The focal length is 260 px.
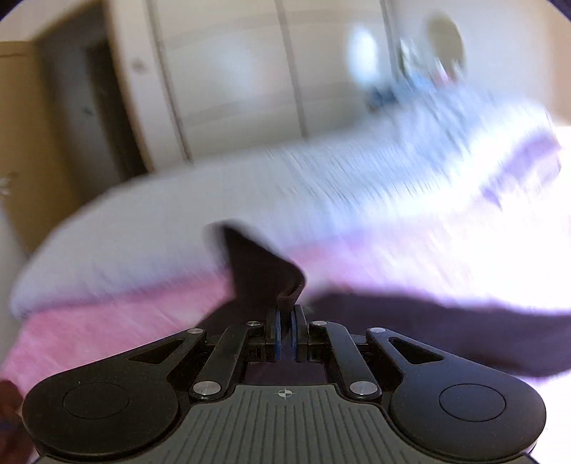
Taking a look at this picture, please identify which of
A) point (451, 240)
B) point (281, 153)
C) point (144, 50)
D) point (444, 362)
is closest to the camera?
point (444, 362)

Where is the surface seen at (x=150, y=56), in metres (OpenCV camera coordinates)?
(-1.010, -1.535, 1.532)

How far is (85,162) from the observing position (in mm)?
1825

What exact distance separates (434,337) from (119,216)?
0.78m

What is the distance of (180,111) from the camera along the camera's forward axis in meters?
1.85

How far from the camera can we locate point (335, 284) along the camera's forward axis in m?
0.48

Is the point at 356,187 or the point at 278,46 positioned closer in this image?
the point at 356,187

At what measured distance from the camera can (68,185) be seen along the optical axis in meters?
1.63

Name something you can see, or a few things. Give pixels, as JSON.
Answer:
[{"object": "garment", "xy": [264, 271]}]

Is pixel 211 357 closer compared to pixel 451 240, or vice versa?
pixel 211 357

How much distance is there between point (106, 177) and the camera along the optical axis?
2.05 metres

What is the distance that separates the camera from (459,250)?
0.48m

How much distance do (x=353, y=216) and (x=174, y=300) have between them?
0.42 m

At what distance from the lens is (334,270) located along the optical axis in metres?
0.52

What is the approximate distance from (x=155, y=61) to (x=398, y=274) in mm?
2233

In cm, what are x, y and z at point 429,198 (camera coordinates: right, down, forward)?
(35.0, -12.1, 54.9)

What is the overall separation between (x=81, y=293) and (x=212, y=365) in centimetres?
73.0

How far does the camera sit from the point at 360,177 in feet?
1.94
